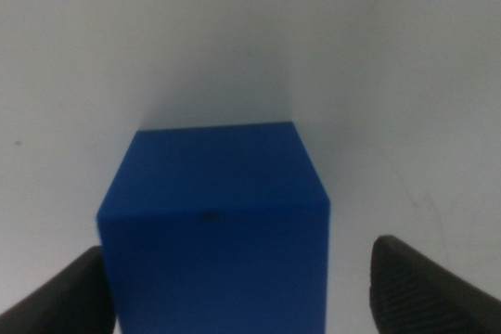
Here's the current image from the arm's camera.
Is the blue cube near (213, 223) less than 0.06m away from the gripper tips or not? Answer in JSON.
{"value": true}
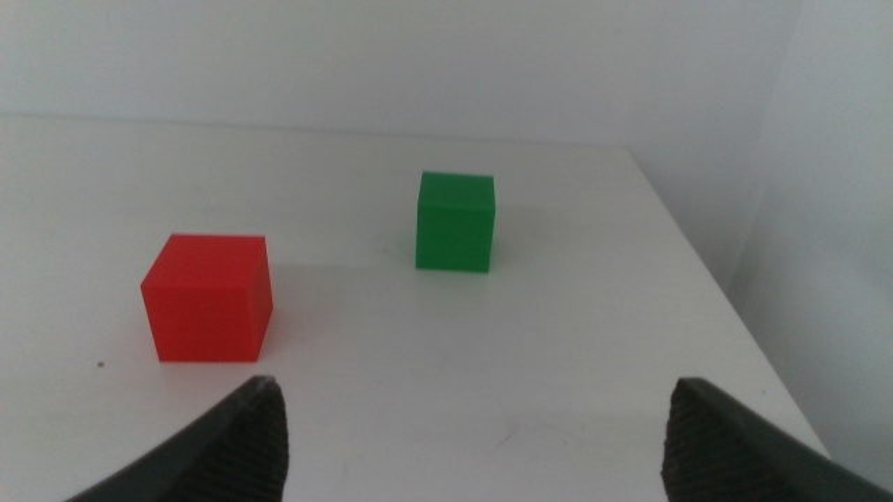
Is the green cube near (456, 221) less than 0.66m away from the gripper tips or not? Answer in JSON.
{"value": true}
